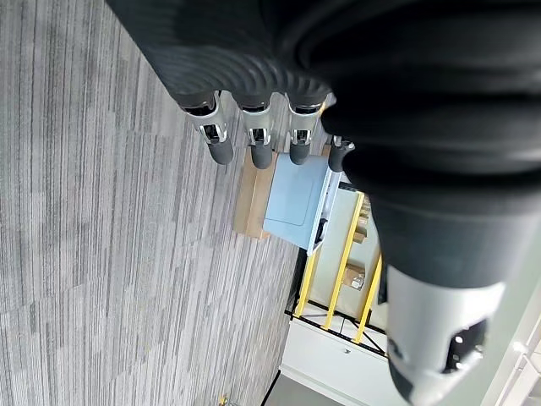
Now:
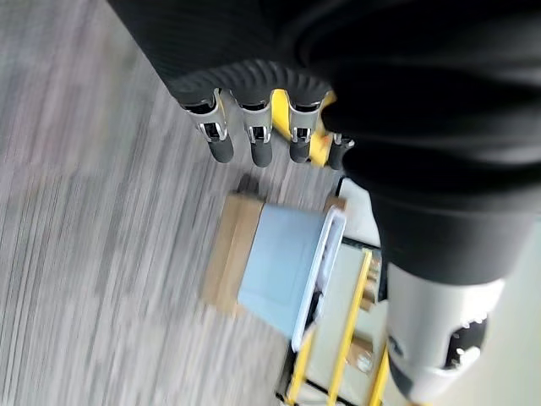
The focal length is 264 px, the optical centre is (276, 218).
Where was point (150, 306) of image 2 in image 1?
[202, 232]
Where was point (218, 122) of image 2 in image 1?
on the gripper
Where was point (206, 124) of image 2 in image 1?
on the gripper
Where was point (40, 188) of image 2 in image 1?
[143, 145]
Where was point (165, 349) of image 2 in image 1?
[212, 266]
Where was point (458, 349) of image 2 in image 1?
on the gripper
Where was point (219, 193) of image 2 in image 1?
[241, 145]
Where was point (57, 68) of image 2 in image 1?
hidden
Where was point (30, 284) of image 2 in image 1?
[140, 212]
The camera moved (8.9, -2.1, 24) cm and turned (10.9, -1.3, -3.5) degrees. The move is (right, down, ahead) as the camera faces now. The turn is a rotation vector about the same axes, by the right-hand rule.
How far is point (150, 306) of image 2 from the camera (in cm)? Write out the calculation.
In image 1: (202, 232)
Lens distortion: small
Corrected for the turn = (202, 232) rotated by (-10.9, 1.3, 3.5) degrees = (204, 279)
Parallax in x = 204 - 150 = 54 px
Pixels from centre = 204 - 276 = -72 px
Depth = (focal length * move right - pixels from centre * move ahead) / parallax = (264 * 8.9 - (-72) * 24) / 54 = (2349.6 - (-1728)) / 54 = 4077.6 / 54 = 75.5 cm
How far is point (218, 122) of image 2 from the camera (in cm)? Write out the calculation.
In image 1: it moves with the camera, so can't triangulate
Depth ~ 13.8 cm
